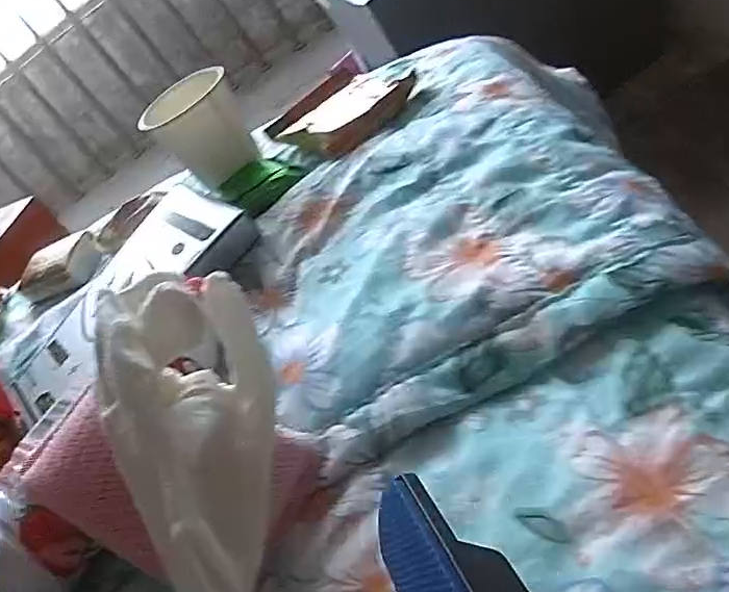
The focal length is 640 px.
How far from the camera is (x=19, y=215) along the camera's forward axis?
1.071 meters

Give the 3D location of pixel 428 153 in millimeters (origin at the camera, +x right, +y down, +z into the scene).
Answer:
(41, -84, 379)

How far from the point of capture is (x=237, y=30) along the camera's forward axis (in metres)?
2.252

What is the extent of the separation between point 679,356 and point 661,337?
0.47 inches

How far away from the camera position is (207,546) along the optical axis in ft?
0.663

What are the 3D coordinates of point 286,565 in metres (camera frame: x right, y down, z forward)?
(-0.028, 0.110, 0.247)

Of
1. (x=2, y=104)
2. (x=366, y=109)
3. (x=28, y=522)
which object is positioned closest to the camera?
(x=28, y=522)

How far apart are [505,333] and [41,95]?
239.8 cm

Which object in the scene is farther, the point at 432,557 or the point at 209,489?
the point at 209,489

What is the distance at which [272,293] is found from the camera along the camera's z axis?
36.9 cm

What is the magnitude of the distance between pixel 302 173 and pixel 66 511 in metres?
0.286

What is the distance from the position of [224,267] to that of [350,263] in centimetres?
9.8

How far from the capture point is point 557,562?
19.6 centimetres

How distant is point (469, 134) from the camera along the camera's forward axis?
14.70 inches

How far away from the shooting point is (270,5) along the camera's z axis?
2230mm

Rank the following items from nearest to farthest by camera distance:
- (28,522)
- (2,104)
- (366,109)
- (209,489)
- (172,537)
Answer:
1. (172,537)
2. (209,489)
3. (28,522)
4. (366,109)
5. (2,104)

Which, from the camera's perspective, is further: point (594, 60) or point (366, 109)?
point (594, 60)

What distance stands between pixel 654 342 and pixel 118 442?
20.8 centimetres

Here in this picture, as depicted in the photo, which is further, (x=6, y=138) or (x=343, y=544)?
(x=6, y=138)

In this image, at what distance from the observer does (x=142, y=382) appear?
210 mm

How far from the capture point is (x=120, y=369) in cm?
21.0

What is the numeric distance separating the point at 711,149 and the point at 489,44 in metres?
0.694

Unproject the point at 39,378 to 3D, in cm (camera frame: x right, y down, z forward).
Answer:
(-21.1, 5.4, 37.7)
